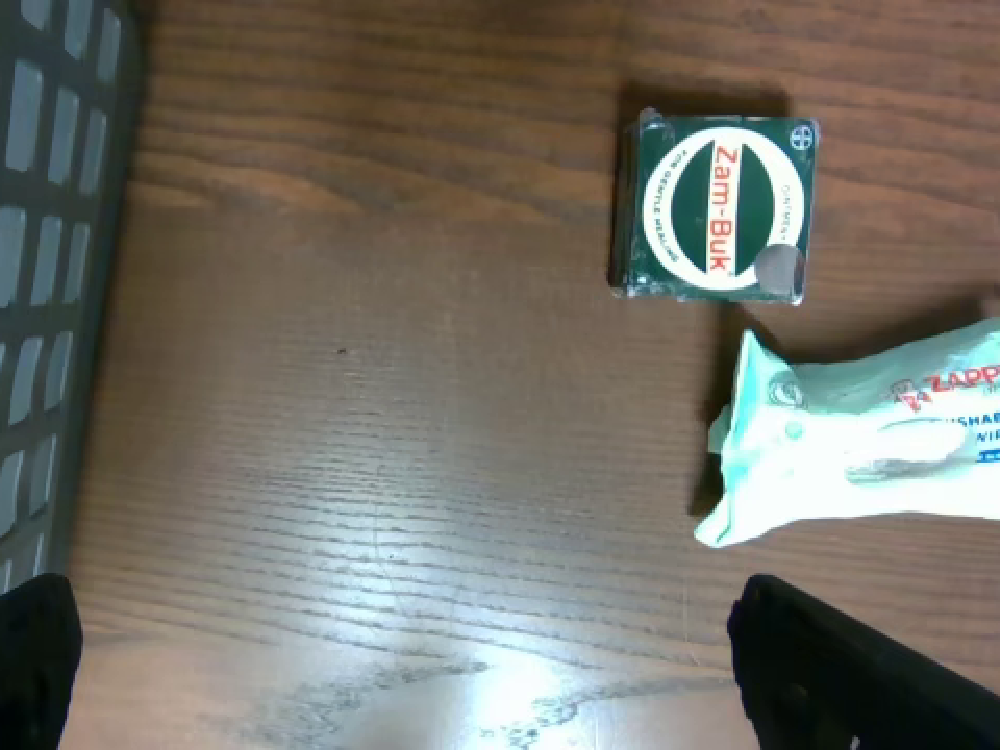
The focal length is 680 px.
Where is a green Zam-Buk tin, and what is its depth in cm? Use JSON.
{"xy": [715, 186], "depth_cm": 23.3}
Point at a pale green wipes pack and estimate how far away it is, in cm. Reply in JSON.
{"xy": [905, 430], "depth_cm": 22.5}
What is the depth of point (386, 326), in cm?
26.8
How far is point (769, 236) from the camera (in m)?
0.233
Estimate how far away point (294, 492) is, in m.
0.278
